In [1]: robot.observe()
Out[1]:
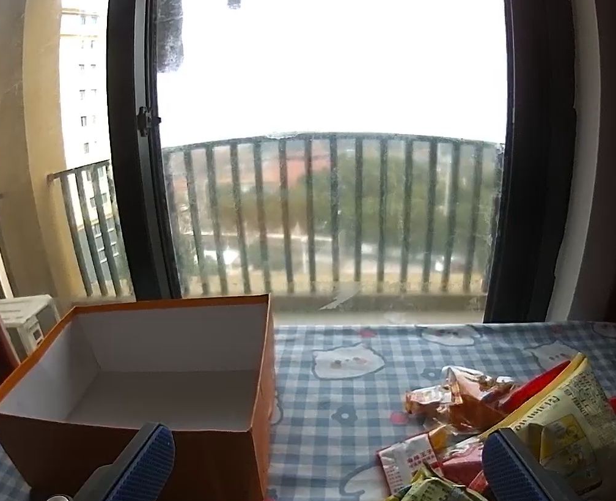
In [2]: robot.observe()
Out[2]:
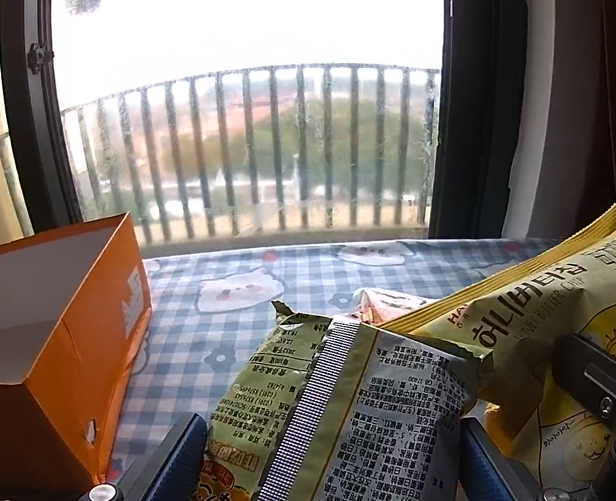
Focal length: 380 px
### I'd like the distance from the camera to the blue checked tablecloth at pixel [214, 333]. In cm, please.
Close to 35.7 centimeters.

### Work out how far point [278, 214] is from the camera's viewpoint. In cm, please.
Roughly 72.8 centimeters.

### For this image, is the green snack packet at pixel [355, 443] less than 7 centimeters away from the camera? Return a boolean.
False

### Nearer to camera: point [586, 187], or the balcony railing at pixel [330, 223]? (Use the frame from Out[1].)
Point [586, 187] is closer to the camera.

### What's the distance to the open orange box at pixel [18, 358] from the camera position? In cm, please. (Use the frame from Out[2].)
Its depth is about 32.5 centimeters.

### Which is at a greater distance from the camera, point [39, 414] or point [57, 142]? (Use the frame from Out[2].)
The more distant is point [57, 142].

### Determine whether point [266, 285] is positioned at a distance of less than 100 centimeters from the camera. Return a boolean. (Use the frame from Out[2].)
True

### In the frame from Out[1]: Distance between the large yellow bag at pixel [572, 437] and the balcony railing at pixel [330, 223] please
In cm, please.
Estimated: 61.0 centimeters.

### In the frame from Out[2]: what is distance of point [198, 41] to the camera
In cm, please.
Somewhere near 56.8 centimeters.

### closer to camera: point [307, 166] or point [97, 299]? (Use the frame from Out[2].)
Point [97, 299].

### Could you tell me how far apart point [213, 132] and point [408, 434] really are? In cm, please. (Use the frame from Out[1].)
About 65.0 centimeters.

